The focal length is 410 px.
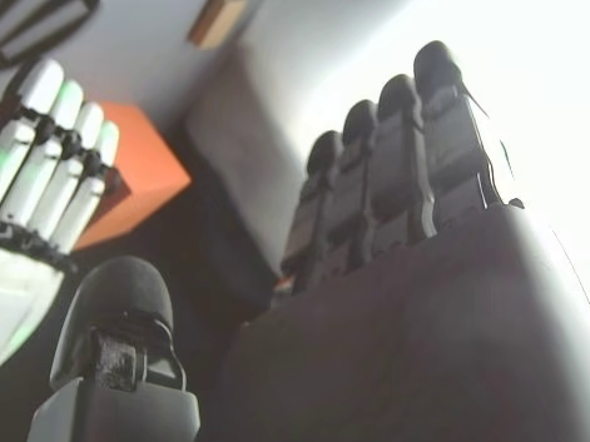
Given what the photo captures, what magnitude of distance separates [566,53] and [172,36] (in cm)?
33.9

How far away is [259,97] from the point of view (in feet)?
1.593

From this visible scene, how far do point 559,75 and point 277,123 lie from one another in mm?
292

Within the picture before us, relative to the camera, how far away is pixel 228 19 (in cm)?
37.7

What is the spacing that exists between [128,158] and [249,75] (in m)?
0.179

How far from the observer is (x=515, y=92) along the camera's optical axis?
0.357m

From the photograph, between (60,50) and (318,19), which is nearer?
(60,50)

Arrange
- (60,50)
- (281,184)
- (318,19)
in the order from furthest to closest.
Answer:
(281,184)
(318,19)
(60,50)

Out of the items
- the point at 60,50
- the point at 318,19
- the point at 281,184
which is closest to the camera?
the point at 60,50

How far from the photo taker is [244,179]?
1.861 feet

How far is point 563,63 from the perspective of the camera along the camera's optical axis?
331mm

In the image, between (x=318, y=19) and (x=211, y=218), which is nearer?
(x=318, y=19)

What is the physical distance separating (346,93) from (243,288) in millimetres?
314

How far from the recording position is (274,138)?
0.505m

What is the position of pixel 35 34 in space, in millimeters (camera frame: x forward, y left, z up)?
(267, 165, 119)

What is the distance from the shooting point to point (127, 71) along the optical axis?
376 millimetres

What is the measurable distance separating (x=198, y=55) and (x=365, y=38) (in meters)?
0.173

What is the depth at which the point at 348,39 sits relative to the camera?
40.1 cm

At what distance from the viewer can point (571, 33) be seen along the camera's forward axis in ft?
1.044

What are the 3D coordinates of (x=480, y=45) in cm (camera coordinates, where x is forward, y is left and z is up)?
(35.2, -16.4, 15.5)

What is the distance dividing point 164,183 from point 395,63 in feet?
0.819

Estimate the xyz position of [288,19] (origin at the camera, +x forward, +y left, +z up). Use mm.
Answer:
(419, 6, 207)

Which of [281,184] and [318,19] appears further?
[281,184]
